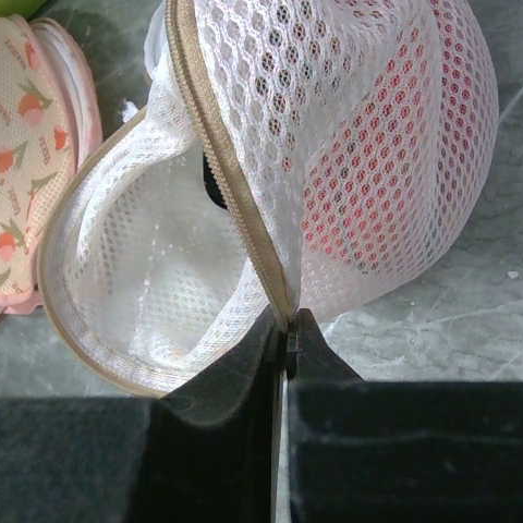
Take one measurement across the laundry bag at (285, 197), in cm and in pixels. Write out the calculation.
Real span ≈ 17.3 cm
Opposite edges: (64, 197), (477, 197)
Span in pixels = 477 − 64 = 413 px
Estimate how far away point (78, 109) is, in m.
0.292
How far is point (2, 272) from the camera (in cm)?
34.5
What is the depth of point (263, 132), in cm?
10.2
